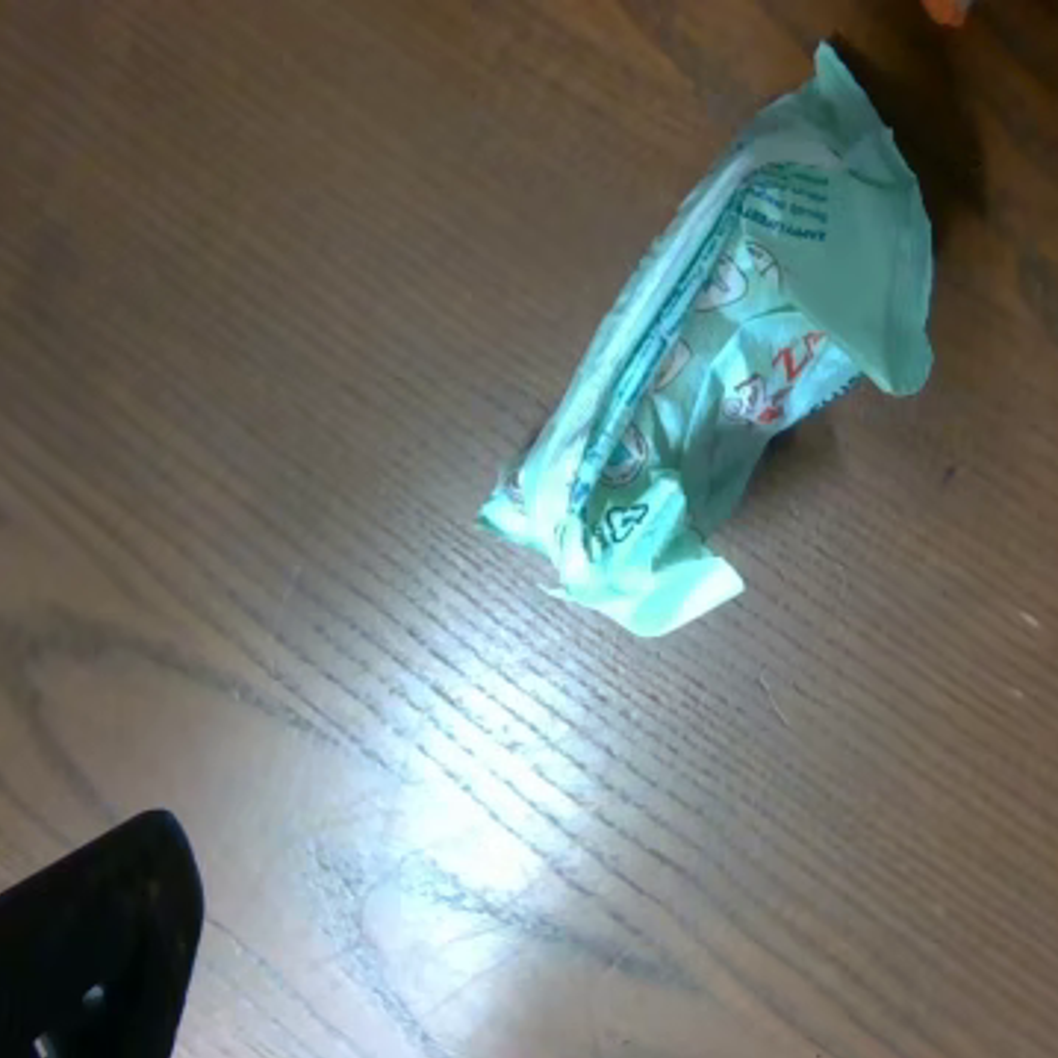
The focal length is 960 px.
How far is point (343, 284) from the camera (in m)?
0.226
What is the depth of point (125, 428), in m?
0.244
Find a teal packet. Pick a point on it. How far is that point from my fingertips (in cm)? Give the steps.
Where the fingertips would meet: at (649, 877), depth ≈ 9.5 cm
Teal packet: at (808, 284), depth ≈ 16.0 cm
Forward = object depth − fingertip depth = 16.0 − 9.5 = 6.5 cm
Right of the fingertips ≈ 2.6 cm
Down from the fingertips ≈ -7.5 cm
Straight-line distance = √(forward² + right² + down²) = √(6.5² + 2.6² + (-7.5)²) = 10.3 cm
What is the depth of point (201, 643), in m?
0.253
